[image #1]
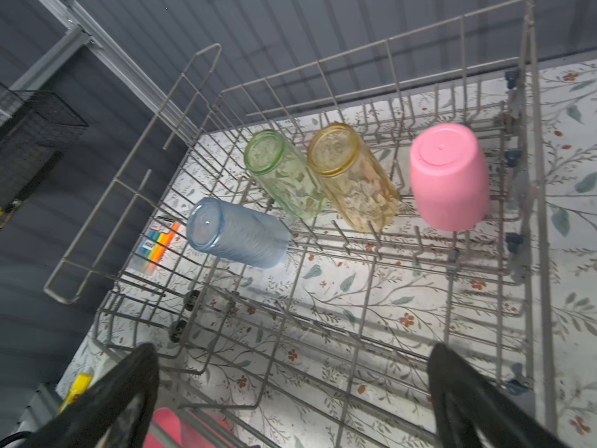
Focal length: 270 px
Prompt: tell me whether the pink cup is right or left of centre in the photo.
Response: right

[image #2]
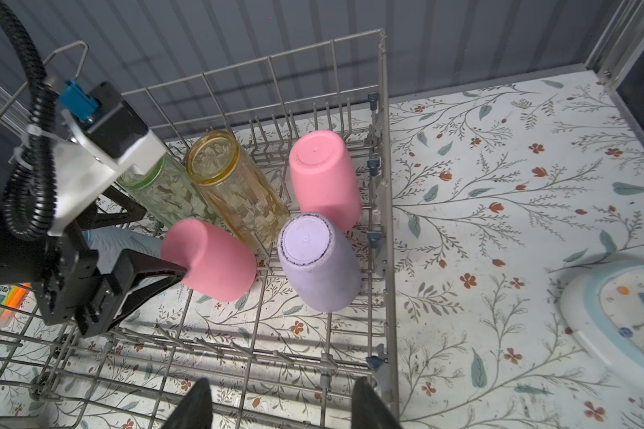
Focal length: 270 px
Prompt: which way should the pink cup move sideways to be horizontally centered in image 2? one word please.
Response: right

